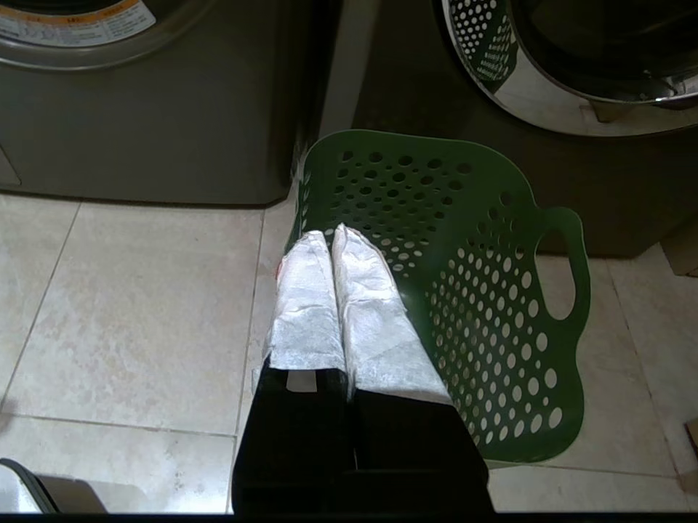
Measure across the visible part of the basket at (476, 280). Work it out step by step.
Actual size ≈ 38.1 cm
Edge pixels: (336, 133), (583, 393)
Apparent size = √((583 - 336)² + (393 - 133)²) = 359 px
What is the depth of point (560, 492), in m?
0.665
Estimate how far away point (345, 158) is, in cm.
60.5
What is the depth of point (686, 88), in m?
0.558
